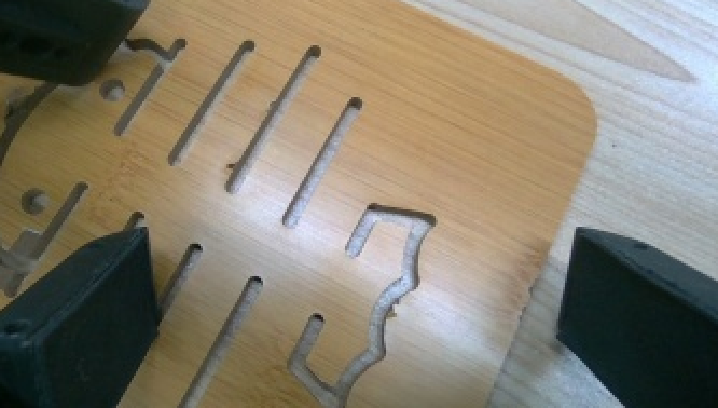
What depth does the camera see the board located at (337, 121) at? Roughly is fine. Write numbers in words. One hundred eleven millimetres
Let me know the depth of the spot at pixel (121, 288). Roughly is fine. Write numbers in words. Seventy millimetres
How far would I have to move to get from the board located at (337, 121) to the spot at pixel (46, 65) in a straight line? Roughly is fine. Write numbers in words. Sixty-two millimetres
